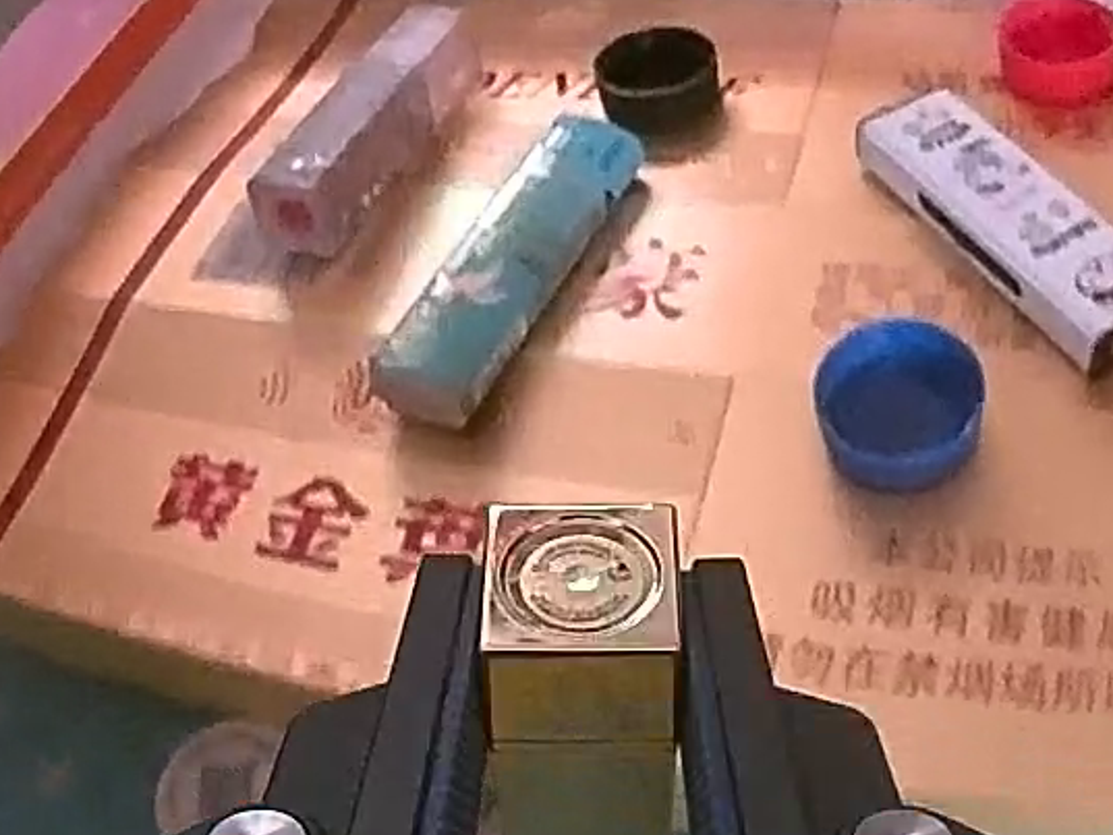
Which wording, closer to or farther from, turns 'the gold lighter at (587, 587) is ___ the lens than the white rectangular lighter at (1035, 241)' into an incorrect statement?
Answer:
Farther from.
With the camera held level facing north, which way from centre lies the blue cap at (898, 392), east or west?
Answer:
East.
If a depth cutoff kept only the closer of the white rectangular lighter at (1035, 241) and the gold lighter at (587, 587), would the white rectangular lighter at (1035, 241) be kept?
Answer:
No.
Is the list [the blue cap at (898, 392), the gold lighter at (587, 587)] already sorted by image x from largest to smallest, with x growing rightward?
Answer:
Yes.
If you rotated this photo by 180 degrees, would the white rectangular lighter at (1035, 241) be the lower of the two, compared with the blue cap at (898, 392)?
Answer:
Yes.
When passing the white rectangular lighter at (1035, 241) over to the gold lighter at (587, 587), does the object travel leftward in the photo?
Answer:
Yes.
